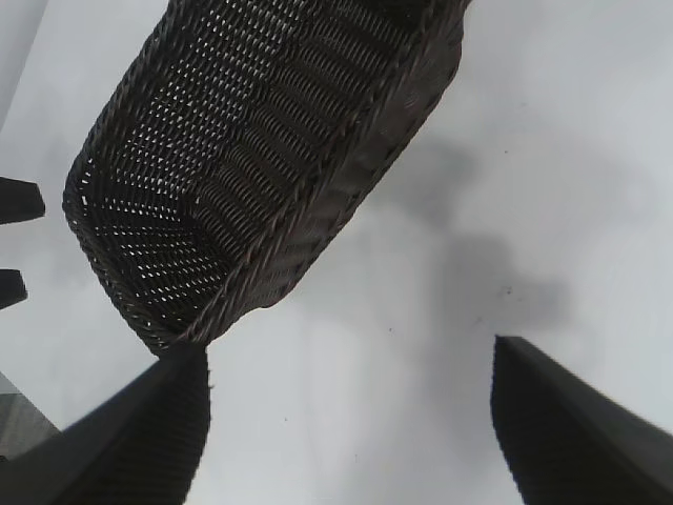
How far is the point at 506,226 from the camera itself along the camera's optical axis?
325 mm

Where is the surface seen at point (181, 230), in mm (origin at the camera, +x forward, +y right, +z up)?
(420, -123, 8)

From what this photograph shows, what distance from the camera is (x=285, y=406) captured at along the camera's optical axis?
0.370 metres

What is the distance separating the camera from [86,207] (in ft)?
1.247

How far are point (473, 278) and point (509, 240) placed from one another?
0.031 metres

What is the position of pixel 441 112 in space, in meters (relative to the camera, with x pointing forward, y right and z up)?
(0.366, 0.068, 0.087)

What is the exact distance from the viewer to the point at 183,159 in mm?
418

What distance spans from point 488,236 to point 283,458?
199mm

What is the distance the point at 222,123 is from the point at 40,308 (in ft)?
0.986

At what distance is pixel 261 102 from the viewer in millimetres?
412

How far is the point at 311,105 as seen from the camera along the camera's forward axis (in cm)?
39.8

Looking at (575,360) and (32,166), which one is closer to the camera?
(575,360)

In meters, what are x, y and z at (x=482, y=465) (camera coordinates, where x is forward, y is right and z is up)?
(0.298, 0.078, -0.123)

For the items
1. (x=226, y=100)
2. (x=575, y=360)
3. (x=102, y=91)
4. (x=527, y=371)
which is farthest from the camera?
(x=102, y=91)

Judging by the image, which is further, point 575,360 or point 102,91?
point 102,91

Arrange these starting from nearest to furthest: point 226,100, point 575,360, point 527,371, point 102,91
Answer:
point 527,371, point 575,360, point 226,100, point 102,91

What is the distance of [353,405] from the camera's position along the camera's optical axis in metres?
0.344

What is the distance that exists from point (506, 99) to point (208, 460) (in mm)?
325

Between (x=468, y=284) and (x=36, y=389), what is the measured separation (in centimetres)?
43.8

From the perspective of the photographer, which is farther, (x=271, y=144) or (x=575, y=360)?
(x=271, y=144)

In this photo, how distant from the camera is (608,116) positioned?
0.312m

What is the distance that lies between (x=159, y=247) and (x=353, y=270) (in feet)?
0.468

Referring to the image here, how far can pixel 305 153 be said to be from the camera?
40.4 cm
